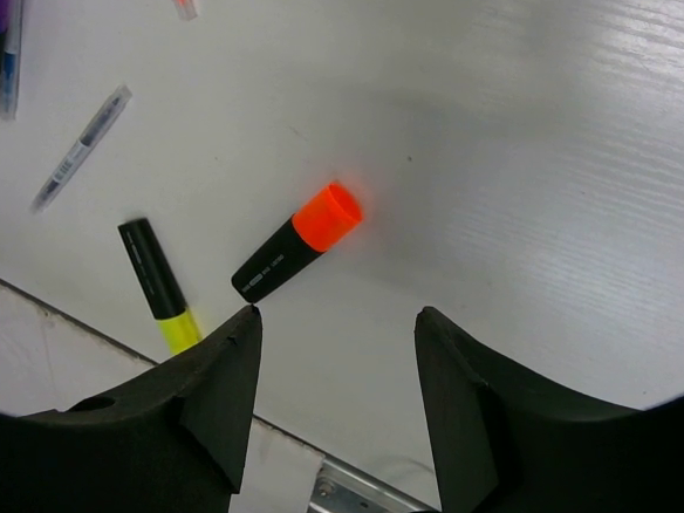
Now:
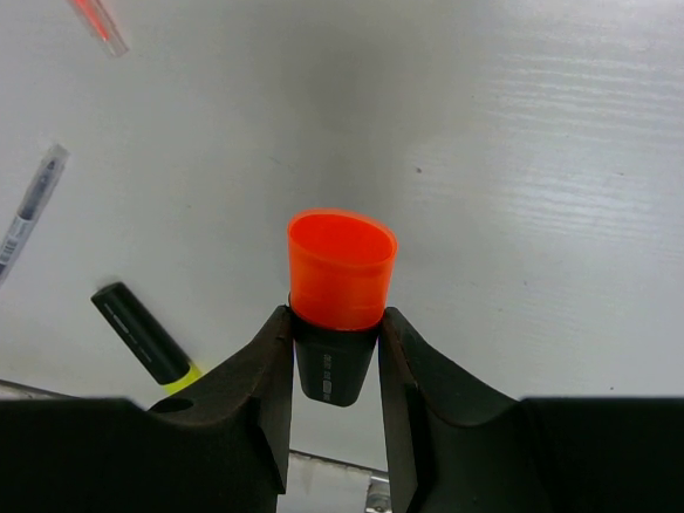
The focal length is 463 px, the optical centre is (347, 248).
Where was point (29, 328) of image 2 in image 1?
[62, 247]
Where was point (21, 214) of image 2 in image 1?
[82, 140]
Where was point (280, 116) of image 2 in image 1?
[304, 91]
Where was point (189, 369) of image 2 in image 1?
[184, 311]
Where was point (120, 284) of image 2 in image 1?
[144, 219]
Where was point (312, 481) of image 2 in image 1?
[268, 452]
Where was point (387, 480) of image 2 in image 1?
[337, 467]
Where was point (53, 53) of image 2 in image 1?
[140, 9]
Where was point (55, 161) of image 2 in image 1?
[120, 98]
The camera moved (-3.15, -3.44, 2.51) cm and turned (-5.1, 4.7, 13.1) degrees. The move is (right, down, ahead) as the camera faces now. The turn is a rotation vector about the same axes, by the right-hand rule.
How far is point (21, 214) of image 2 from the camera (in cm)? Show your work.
Same point in image 1: (82, 140)
Lens distortion: small
Without the rotation = (82, 140) rotated by (5.1, -4.7, -13.1) degrees = (-1, 162)
Shift in y = 162 − 214 = -52 px
Pixels from centre = 162 − 248 = -86 px
Depth = (focal length × move down − pixels from centre × move ahead) / shift = (463 × (-3.44) − (-86) × 2.51) / (-52) = (-1592.72 − (-215.86)) / (-52) = -1376.86 / (-52) = 26.5 cm
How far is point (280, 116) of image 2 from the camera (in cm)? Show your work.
Same point in image 1: (304, 91)
Lens distortion: small
Without the rotation = (304, 91) rotated by (5.1, -4.7, -13.1) degrees = (222, 60)
Shift in x = 222 − 280 = -58 px
Pixels from centre = 222 − 347 = -125 px
Depth = (focal length × move right − pixels from centre × move ahead) / shift = (463 × (-3.15) − (-125) × 2.51) / (-58) = (-1458.45 − (-313.75)) / (-58) = -1144.7 / (-58) = 19.7 cm
